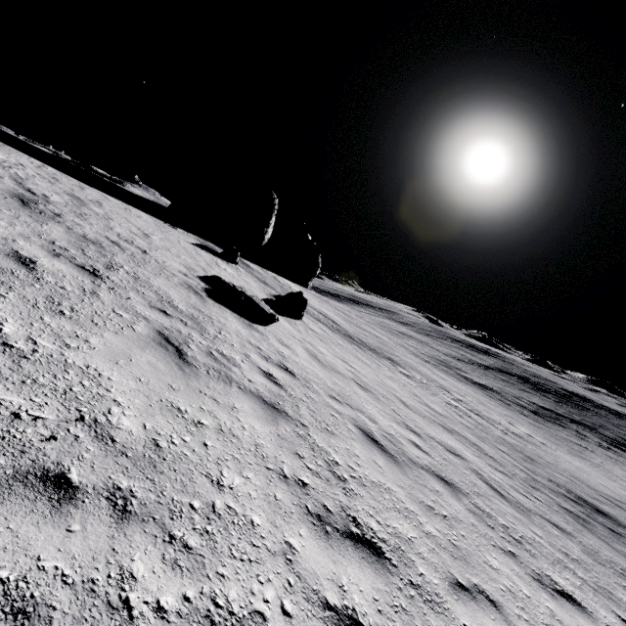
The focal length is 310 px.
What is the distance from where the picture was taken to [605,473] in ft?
63.7

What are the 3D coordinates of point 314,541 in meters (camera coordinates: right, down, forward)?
(0.01, 2.08, 2.86)

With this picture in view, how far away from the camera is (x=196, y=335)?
5.69m

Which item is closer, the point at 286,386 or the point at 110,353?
the point at 110,353

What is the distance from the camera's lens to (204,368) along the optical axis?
4.74m

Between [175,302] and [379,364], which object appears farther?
[379,364]

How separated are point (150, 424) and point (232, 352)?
3.06 meters

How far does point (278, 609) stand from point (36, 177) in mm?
13469

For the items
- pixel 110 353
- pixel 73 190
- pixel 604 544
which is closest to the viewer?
pixel 110 353

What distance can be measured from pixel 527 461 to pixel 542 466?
4.07 feet

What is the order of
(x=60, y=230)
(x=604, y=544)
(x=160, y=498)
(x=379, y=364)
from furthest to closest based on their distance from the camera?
(x=379, y=364), (x=604, y=544), (x=60, y=230), (x=160, y=498)

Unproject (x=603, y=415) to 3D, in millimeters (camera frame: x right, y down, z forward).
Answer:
(38611, 13563, 41531)

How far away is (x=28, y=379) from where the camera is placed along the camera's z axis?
2.65m

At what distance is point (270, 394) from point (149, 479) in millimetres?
2923

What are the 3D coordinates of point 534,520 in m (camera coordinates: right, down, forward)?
(5.19, 4.87, 7.34)

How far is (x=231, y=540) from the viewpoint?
7.76 ft

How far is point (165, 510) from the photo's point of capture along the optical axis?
7.48ft

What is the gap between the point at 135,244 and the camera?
9.57 meters

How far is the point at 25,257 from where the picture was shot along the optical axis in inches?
182

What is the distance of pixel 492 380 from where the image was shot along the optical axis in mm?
37781

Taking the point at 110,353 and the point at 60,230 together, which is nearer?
the point at 110,353

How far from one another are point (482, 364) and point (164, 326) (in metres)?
51.6

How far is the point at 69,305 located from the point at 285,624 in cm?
423
